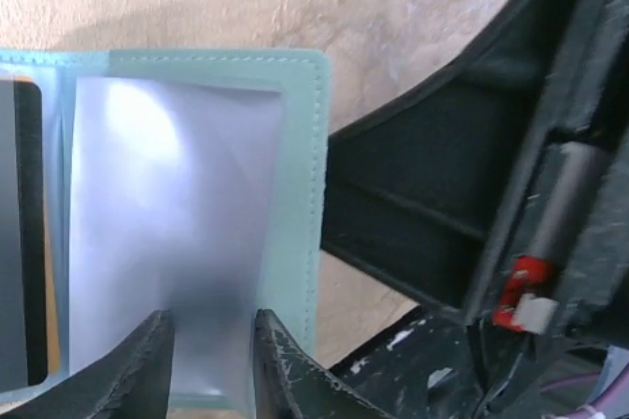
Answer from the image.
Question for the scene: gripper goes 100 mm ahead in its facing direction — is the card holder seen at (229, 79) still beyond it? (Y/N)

N

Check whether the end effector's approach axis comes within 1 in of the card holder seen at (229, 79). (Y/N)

N

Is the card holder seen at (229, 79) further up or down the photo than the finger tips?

up

